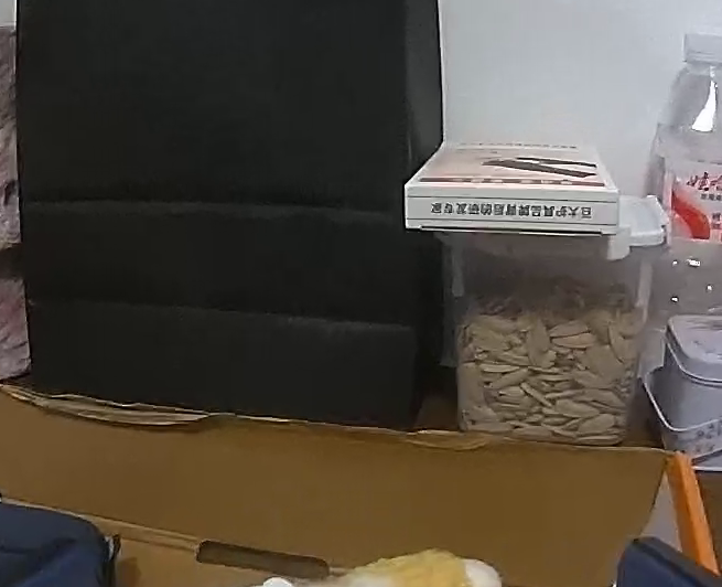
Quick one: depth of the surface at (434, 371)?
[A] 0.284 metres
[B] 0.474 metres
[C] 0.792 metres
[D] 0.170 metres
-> B
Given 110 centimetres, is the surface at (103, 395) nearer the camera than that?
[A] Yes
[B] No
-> A
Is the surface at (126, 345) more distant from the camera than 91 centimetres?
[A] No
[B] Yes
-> A
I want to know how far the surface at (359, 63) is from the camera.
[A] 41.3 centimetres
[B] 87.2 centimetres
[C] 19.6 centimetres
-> A
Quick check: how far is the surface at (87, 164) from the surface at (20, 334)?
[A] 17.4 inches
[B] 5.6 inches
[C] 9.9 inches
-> B
